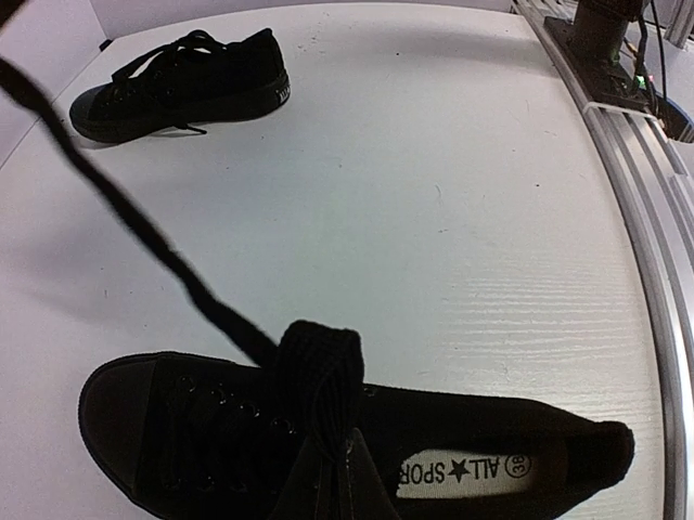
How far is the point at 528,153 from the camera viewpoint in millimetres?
263

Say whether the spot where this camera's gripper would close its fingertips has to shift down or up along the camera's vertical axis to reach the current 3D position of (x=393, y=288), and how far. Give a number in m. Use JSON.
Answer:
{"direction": "up", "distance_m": 0.031}

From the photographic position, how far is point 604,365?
170mm

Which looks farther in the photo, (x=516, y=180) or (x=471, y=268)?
(x=516, y=180)

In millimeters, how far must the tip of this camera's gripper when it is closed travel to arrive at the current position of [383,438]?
37

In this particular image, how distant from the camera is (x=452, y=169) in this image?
0.847 ft

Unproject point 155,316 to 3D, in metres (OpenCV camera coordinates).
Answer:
(-0.117, 0.041, 0.215)

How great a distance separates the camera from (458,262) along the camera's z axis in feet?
0.710

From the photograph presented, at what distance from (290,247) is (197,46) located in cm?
21.7

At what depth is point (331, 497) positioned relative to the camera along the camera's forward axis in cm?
6.5

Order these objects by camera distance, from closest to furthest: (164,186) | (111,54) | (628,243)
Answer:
(628,243) < (164,186) < (111,54)

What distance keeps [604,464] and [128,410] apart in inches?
7.78

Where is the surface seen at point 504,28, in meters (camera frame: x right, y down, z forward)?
(0.220, -0.297, 0.391)

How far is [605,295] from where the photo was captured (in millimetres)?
193

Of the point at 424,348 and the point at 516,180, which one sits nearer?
the point at 424,348

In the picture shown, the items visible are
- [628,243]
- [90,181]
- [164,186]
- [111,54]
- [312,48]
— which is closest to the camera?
[628,243]

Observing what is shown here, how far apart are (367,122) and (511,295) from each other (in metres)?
0.180

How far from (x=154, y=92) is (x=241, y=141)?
100 mm

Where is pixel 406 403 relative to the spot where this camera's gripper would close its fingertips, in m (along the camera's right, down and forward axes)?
(0.026, 0.007, 0.041)

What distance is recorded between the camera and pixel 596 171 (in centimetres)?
24.8

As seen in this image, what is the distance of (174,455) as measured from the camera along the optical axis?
0.128 m

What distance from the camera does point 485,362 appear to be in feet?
0.599

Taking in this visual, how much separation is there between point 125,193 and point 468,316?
285 millimetres

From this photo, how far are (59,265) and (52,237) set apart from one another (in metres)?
0.040

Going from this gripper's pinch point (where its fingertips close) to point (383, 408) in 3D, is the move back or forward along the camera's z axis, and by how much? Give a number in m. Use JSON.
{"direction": "forward", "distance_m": 0.040}

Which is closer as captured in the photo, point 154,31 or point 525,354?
point 525,354

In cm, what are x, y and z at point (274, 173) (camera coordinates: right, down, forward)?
(-4.7, -6.0, 27.1)
